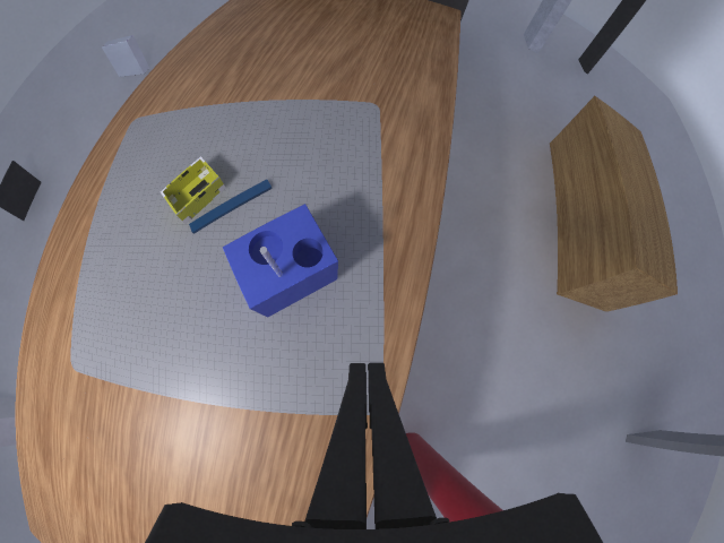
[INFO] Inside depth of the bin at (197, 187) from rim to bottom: 0.9 inches
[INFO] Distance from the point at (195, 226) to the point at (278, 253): 5.6 inches
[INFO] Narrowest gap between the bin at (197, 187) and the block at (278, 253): 4.0 inches
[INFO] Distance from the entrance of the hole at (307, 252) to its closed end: 1.0 inches
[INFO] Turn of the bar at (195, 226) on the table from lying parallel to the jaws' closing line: 31°
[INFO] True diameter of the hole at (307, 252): 1.1 inches
